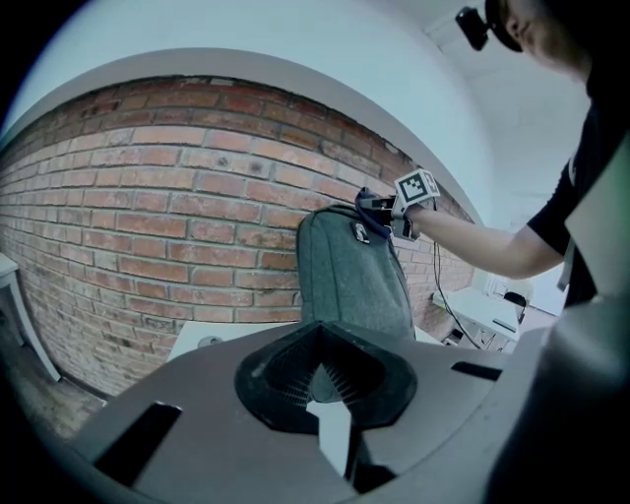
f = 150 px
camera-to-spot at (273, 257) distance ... 39 centimeters
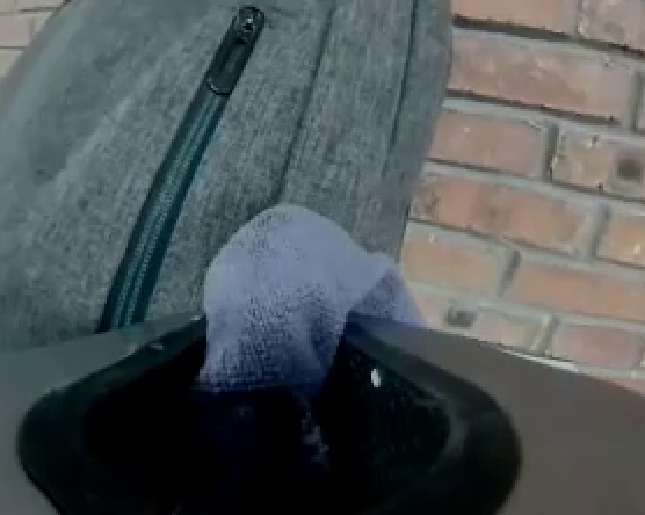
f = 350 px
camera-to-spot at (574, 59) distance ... 22 centimeters
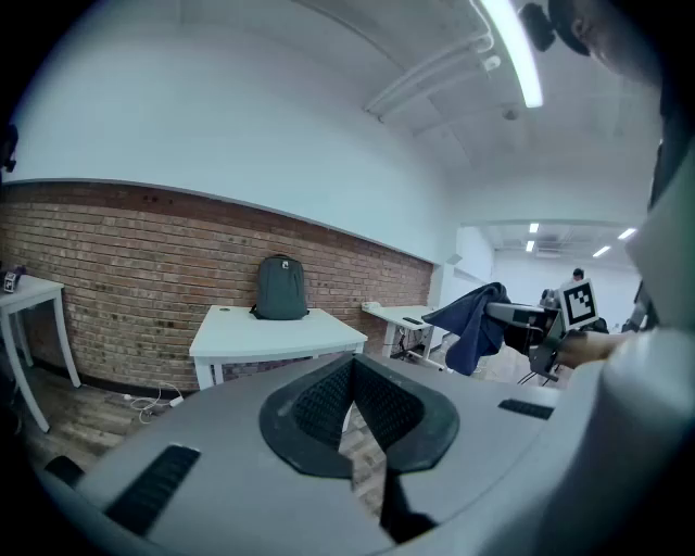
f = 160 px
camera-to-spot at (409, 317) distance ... 144 centimeters
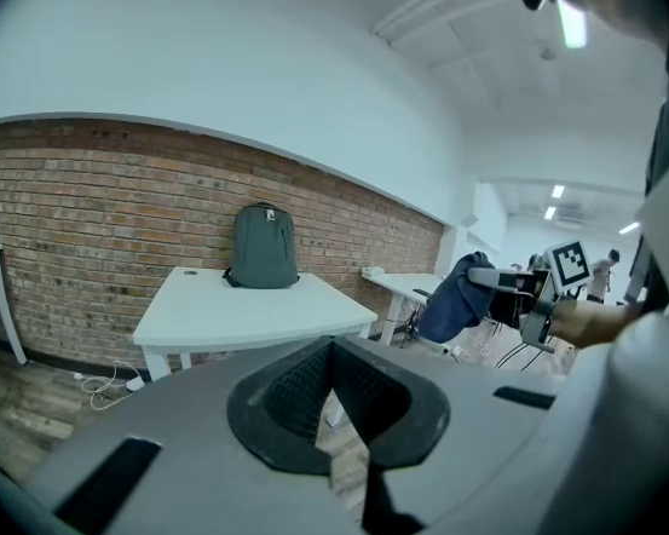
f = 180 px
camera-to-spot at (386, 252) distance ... 159 centimeters
